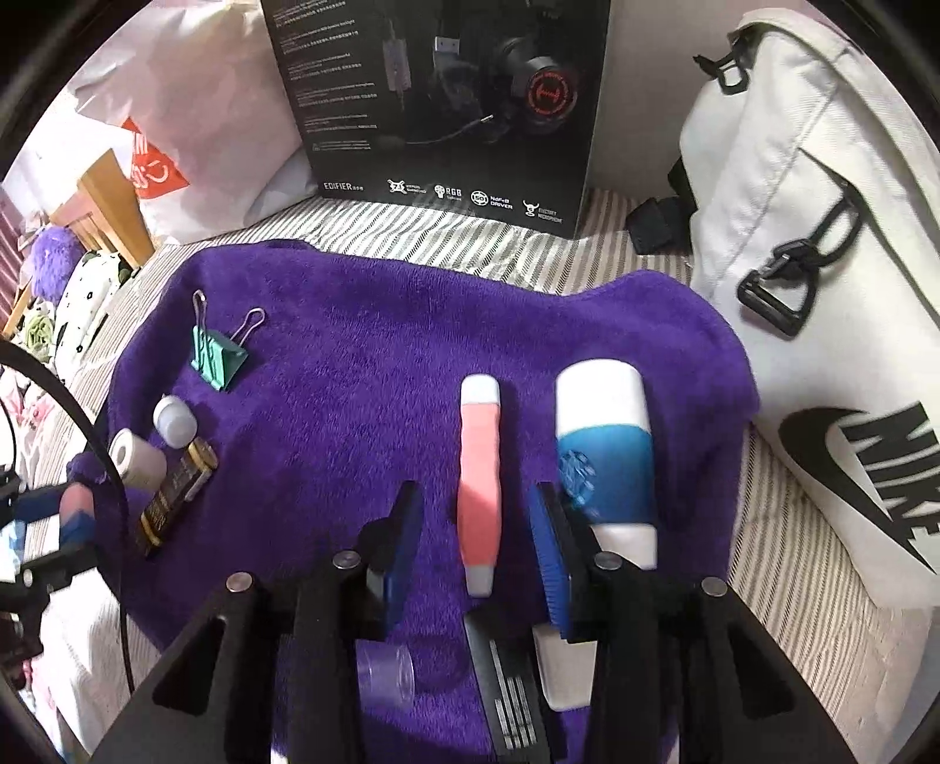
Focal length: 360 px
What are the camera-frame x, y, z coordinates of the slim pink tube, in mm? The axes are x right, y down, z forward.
(0, 34, 131)
